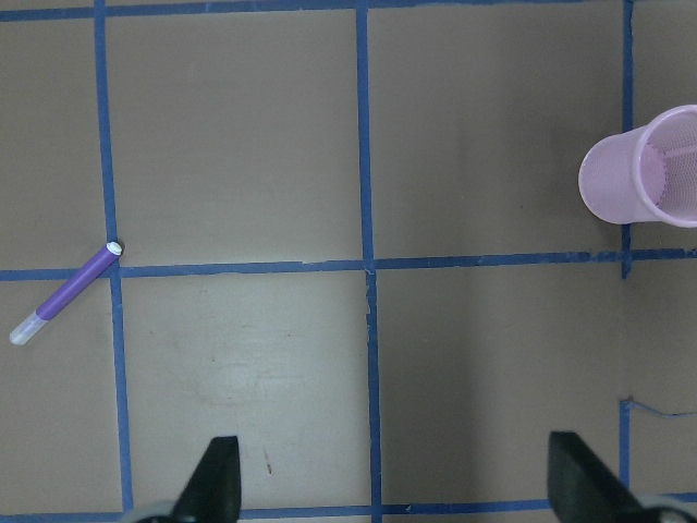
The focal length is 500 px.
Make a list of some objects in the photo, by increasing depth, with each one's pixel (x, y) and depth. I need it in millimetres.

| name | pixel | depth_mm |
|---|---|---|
| purple marker | [112, 251] | 462 |
| pink mesh cup | [648, 172] | 464 |

